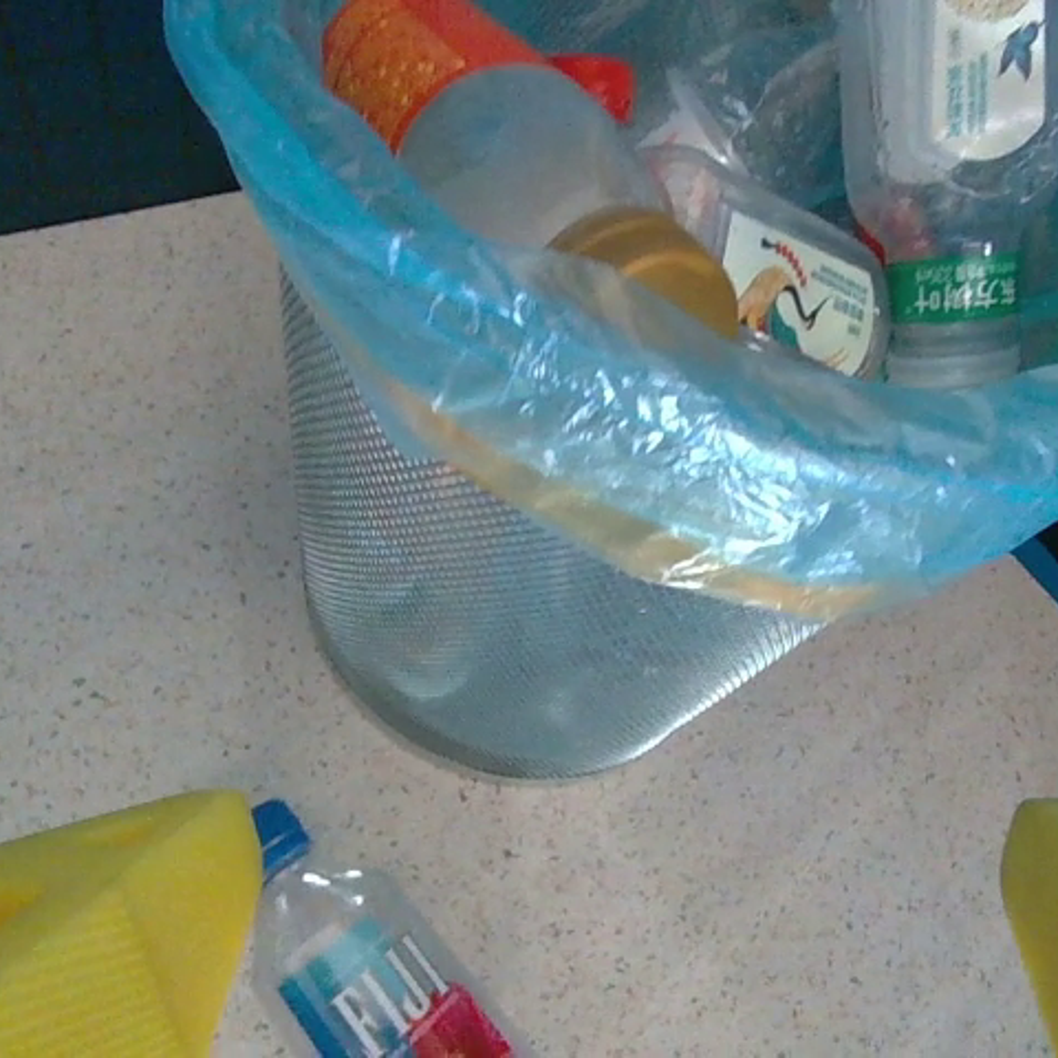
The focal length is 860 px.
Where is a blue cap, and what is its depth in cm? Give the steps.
Pixel: (285, 838)
Endpoints: (275, 798), (289, 865)
Size in the image = √((289 - 275)² + (865 - 798)²) = 68 px
Actual size ≈ 2.6 cm
Depth = focal length · actual size / size in the image = 860 · 2.6 / 68 = 32.9 cm
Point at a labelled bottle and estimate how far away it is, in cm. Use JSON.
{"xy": [358, 975], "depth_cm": 32.8}
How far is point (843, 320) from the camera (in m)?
0.250
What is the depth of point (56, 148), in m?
0.434
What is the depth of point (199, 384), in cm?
44.2
